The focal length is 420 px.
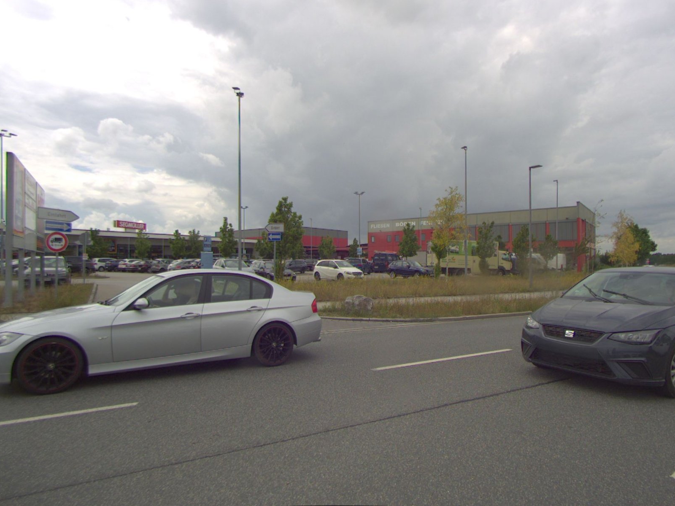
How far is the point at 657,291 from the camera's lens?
689 centimetres

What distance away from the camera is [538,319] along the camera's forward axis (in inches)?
202

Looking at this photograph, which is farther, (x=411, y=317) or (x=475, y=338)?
(x=411, y=317)

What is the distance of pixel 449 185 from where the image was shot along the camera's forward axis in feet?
74.3

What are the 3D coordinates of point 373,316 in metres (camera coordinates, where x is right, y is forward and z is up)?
(1.00, 11.49, -1.69)

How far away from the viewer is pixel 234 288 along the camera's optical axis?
20.8 feet

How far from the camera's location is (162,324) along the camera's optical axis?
5.41 m

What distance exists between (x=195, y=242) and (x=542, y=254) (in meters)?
60.8

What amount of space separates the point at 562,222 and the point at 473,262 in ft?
156

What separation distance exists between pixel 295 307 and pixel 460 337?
3773mm

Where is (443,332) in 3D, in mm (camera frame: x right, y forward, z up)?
(2297, 9003, -1658)

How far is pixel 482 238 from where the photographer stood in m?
35.1

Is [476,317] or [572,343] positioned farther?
[476,317]

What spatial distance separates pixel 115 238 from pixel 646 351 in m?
84.1

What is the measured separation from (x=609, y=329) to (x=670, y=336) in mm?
953

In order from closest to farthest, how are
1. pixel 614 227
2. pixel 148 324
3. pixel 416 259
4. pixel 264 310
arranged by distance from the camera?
pixel 148 324 < pixel 264 310 < pixel 614 227 < pixel 416 259

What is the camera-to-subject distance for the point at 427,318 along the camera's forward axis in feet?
37.8

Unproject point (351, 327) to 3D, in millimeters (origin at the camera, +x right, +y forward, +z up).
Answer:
(223, 6879, -1195)

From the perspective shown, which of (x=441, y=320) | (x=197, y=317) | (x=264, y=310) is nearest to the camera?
(x=197, y=317)

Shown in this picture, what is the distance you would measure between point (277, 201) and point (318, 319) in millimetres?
17518

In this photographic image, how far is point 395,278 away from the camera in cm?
2376

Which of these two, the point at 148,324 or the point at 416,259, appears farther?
the point at 416,259

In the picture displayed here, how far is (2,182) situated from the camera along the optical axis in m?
12.6
